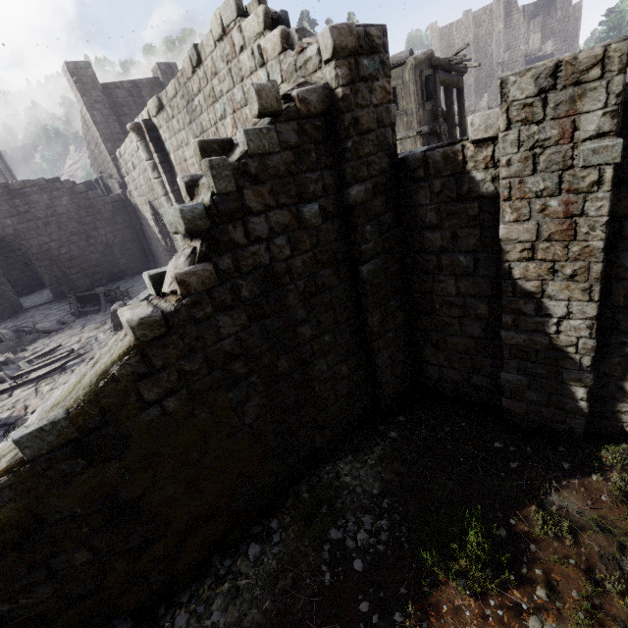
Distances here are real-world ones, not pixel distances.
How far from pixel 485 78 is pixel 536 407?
67.2 meters

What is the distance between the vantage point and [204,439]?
5004 mm

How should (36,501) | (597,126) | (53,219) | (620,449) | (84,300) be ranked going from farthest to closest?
(53,219) → (84,300) → (620,449) → (597,126) → (36,501)

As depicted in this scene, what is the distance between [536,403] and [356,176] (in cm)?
559

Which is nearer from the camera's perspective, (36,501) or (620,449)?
(36,501)

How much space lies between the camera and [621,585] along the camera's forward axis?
13.5ft

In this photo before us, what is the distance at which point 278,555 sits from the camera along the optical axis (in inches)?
210

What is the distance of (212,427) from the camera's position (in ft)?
16.6

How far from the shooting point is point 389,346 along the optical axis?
7.14 metres

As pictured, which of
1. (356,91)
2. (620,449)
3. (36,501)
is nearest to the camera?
(36,501)

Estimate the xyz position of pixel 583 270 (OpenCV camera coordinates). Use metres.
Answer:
(4.08, -0.66, 4.76)

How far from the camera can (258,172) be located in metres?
4.69

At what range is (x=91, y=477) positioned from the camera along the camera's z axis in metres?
4.07

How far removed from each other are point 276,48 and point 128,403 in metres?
6.57

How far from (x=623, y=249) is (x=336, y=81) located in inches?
198

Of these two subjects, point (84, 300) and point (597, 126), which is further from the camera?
point (84, 300)

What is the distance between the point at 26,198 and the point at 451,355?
22701 millimetres

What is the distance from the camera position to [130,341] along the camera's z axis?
419 cm

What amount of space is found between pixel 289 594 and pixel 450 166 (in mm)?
7430

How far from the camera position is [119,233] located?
797 inches

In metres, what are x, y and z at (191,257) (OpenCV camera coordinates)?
(-1.73, -0.80, 4.44)

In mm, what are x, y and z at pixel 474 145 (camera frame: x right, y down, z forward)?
(2633, -2761, 5152)

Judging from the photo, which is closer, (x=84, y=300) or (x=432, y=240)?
(x=432, y=240)
